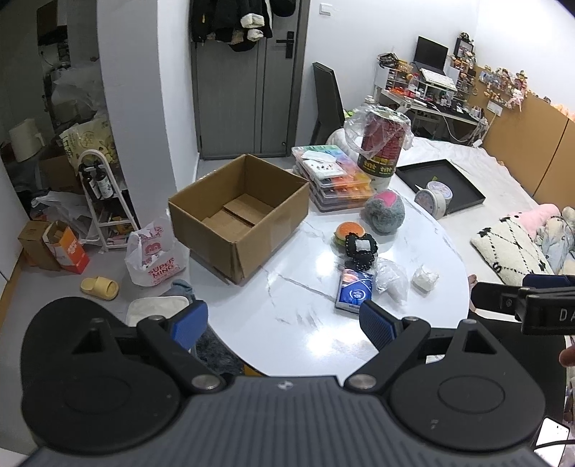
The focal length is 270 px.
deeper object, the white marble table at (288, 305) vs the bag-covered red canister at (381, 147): the bag-covered red canister
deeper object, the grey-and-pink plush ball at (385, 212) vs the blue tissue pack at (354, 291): the grey-and-pink plush ball
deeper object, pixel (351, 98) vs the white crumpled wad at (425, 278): pixel (351, 98)
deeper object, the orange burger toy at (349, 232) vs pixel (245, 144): pixel (245, 144)
